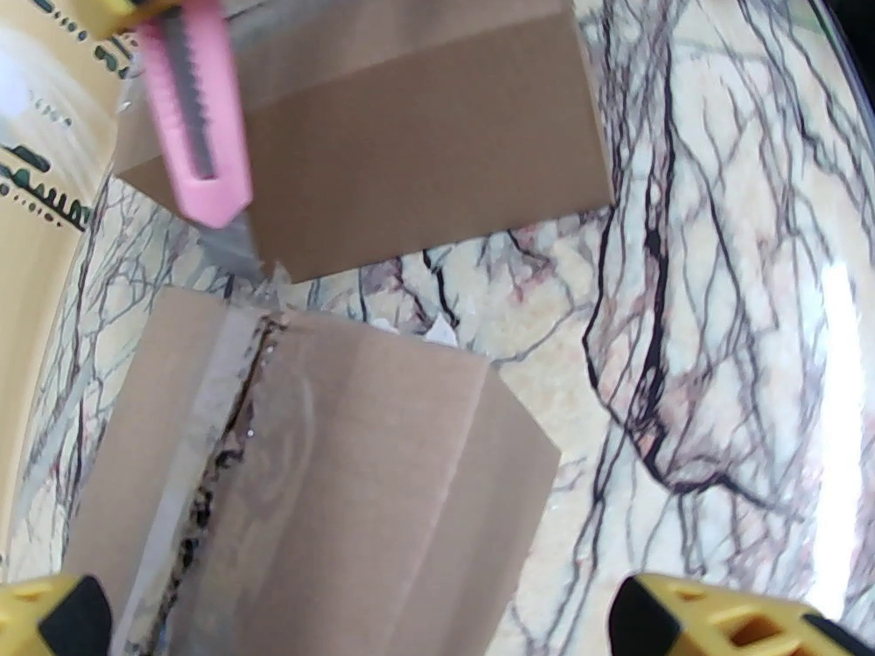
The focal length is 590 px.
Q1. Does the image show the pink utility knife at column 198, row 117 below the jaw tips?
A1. No.

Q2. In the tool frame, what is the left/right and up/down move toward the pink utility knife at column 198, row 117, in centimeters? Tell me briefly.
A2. Jog 3.8cm to the left and 6.4cm up.

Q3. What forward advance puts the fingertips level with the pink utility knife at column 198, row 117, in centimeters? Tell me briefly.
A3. Looks like 11.3cm.

